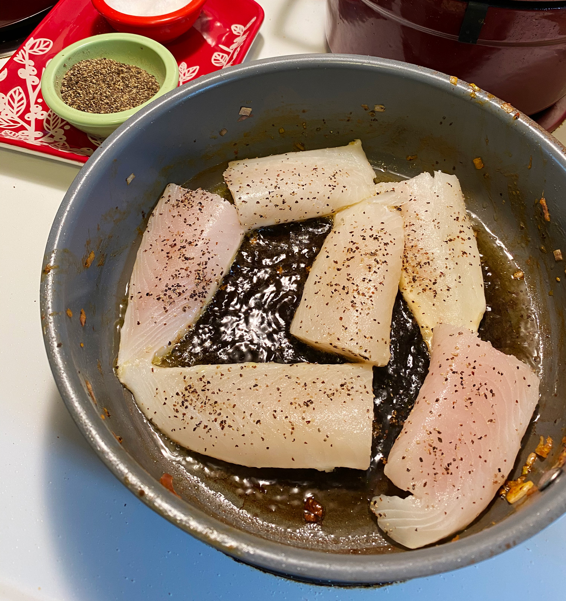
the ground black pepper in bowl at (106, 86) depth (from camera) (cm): 40.9
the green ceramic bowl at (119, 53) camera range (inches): 16.8
